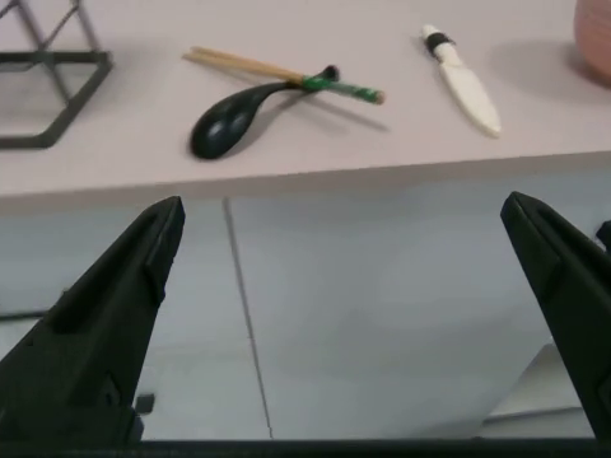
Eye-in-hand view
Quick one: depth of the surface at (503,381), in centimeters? 62.9 cm.
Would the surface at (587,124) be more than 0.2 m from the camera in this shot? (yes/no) Yes.
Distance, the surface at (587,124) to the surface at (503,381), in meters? 0.446 m.
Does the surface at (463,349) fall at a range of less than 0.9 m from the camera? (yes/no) Yes.
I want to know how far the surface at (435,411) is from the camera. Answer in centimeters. 69.2 cm.
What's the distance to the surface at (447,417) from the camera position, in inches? 28.4 in.
